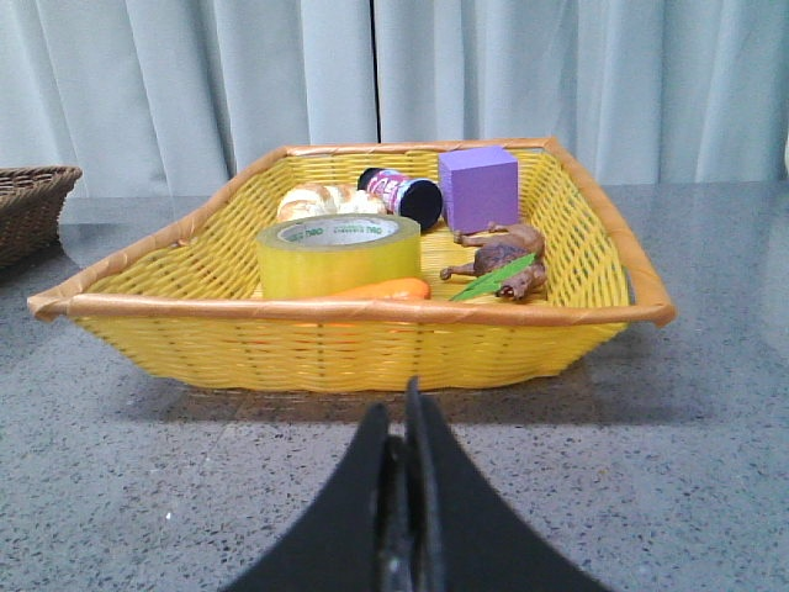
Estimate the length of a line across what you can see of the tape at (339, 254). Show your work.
Actual size ≈ 10.2 cm
Edges: (258, 260), (419, 248)
Size in the image = √((419 − 258)² + (260 − 248)²) = 161 px
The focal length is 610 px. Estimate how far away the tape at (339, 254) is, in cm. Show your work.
Distance from the camera = focal length × actual size / size in the image = 610 × 10.2 / 161 = 38.6 cm
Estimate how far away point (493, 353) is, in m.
0.28
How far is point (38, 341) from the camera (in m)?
0.41
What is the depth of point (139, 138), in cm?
77.9
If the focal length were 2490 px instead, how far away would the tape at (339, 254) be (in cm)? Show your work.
Distance from the camera = focal length × actual size / size in the image = 2490 × 10.2 / 161 = 157.8 cm
